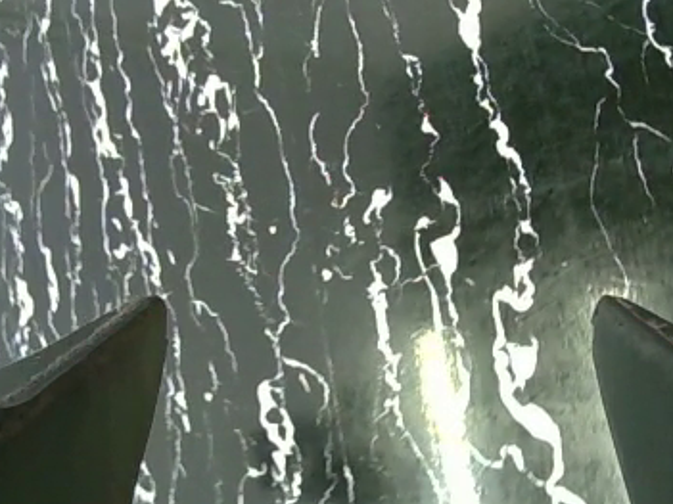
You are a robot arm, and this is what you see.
Operator: Judging from the image, how far is point (x=211, y=127) from point (x=225, y=0)?
(A) 7.8 centimeters
(B) 5.5 centimeters
Robot: (A) 7.8 centimeters
Operator: Would you say point (x=641, y=271) or point (x=323, y=91) is farther from the camera?
(A) point (x=323, y=91)
(B) point (x=641, y=271)
Robot: (A) point (x=323, y=91)
Operator: Depth to point (x=672, y=22), please.
(A) 14.5 centimeters
(B) 27.8 centimeters
Robot: (B) 27.8 centimeters
Operator: Of point (x=633, y=317) and point (x=225, y=0), which is a longer way from the camera?
(A) point (x=633, y=317)
(B) point (x=225, y=0)
Robot: (B) point (x=225, y=0)
Operator: Depth of point (x=211, y=127) from the viewer?
(A) 95.8 centimeters
(B) 47.3 centimeters
Robot: (B) 47.3 centimeters
Operator: Estimate the camera's range to point (x=585, y=336).
(A) 31.2 centimeters
(B) 138.5 centimeters
(C) 65.7 centimeters
(D) 14.8 centimeters
Robot: (A) 31.2 centimeters
